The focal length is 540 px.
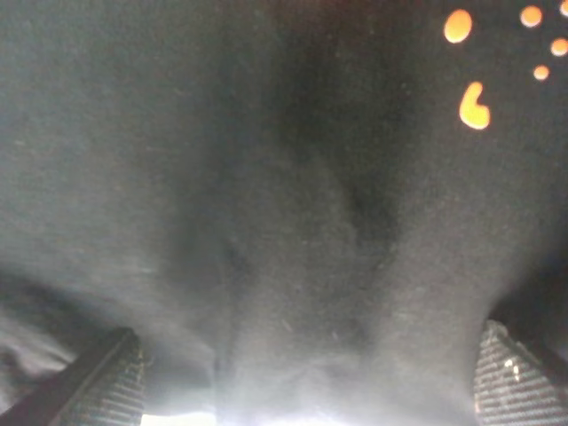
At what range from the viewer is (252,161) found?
12.0 cm

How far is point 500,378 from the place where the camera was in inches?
4.64

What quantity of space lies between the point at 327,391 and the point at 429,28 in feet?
0.307

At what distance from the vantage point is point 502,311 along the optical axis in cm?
12.5

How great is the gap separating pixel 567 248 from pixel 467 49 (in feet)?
0.155

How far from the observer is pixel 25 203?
13.8 cm

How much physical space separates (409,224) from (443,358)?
0.038m

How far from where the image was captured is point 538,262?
0.117 metres

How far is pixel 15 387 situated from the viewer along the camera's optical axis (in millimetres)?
157

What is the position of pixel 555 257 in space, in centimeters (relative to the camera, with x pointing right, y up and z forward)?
(5.8, -1.0, 11.6)

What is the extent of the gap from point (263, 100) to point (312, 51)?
1.5 centimetres

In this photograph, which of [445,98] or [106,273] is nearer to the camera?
[445,98]

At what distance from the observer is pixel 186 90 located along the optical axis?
117 millimetres

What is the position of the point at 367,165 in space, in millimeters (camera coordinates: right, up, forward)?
(18, 10, 115)

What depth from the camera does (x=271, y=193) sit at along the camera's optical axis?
0.121m

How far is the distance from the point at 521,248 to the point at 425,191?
24mm

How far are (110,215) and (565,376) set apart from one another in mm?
104

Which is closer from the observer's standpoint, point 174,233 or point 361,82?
point 361,82

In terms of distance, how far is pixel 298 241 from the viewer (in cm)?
12.3

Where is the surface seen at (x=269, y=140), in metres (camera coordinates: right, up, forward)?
(-0.003, 0.015, 0.117)
